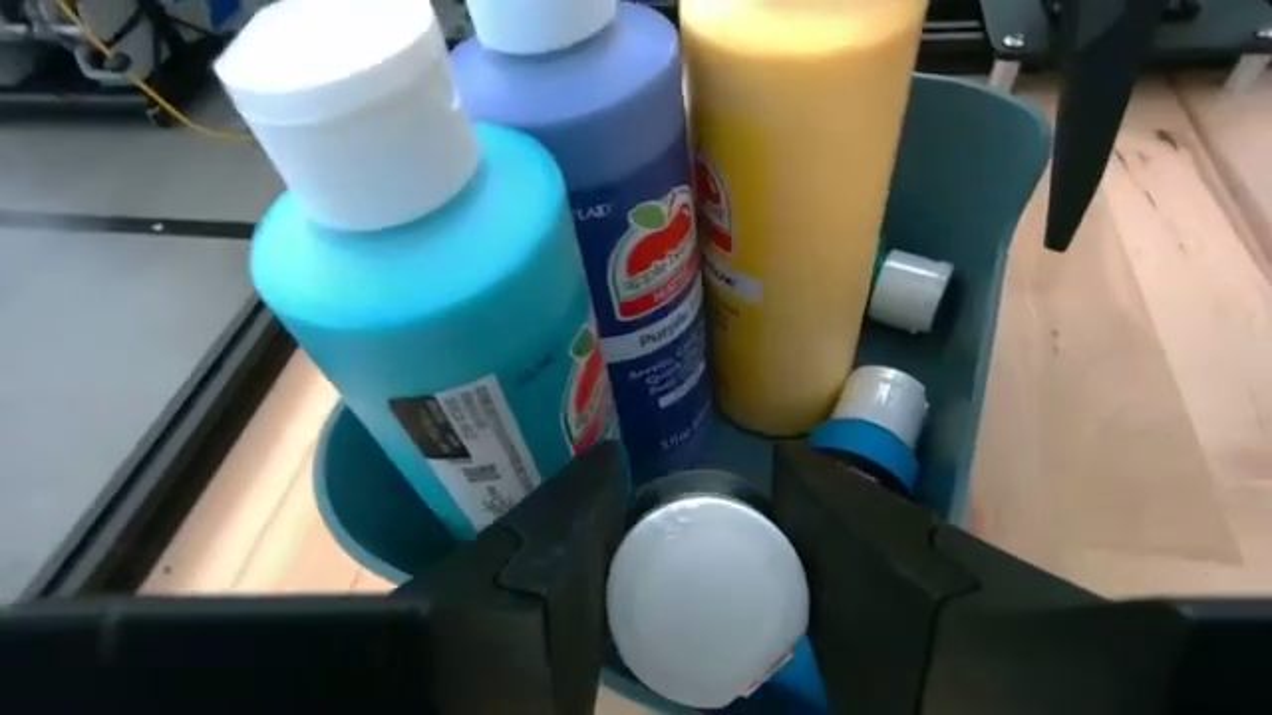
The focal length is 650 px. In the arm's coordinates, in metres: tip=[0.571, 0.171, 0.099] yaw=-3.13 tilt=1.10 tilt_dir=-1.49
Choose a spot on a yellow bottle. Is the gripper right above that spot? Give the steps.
Yellow bottle: at (801, 62)
Going straight down, the gripper lands at: (729, 665)
Error right in the image ~ 0.027 m
Error up in the image ~ 0.063 m
Image right, in the arm's axes = (cos(yaw), sin(yaw)) = (cos(-3.13), sin(-3.13)) = (-1.000, -0.012)
Image up, in the arm's axes = (-sin(yaw), cos(yaw)) = (0.012, -1.000)
Move = error right * image right + error up * image up = 0.027 * (-1.000, -0.012) + 0.063 * (0.012, -1.000) = (-0.026, -0.063) m
New position = tip + move = (0.571, 0.171) + (-0.026, -0.063) = (0.545, 0.108) m
Distance to move = sqrt((-0.026)**2 + (-0.063)**2) = 0.068 m
Lined up (within 0.02 m)? 0.068 >= 0.02, so no
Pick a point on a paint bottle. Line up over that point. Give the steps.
Paint bottle: at (418, 267)
Going straight down, the gripper lands at: (729, 665)
Error right in the image ~ -0.034 m
Error up in the image ~ 0.009 m
Image right, in the arm's axes = (cos(yaw), sin(yaw)) = (cos(-3.13), sin(-3.13)) = (-1.000, -0.012)
Image up, in the arm's axes = (-sin(yaw), cos(yaw)) = (0.012, -1.000)
Move = error right * image right + error up * image up = -0.034 * (-1.000, -0.012) + 0.009 * (0.012, -1.000) = (0.034, -0.009) m
New position = tip + move = (0.571, 0.171) + (0.034, -0.009) = (0.605, 0.162) m
Distance to move = sqrt(0.034**2 + (-0.009)**2) = 0.035 m
Lined up before the move (within 0.02 m)? 0.035 >= 0.02, so no
